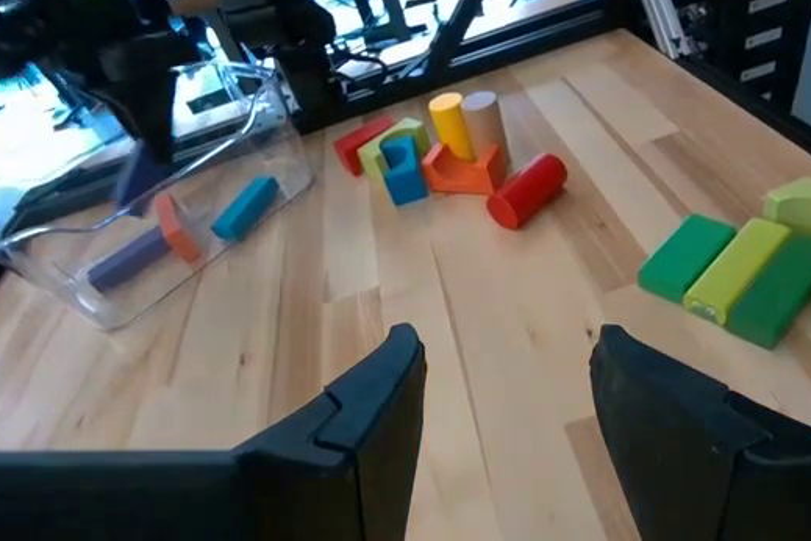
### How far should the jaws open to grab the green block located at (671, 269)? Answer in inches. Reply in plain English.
Close to 1.1 inches.

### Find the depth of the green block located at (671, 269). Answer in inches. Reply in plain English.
The camera is 11.6 inches from the green block located at (671, 269).

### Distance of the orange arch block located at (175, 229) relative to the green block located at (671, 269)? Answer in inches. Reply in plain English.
About 14.9 inches, straight-line.

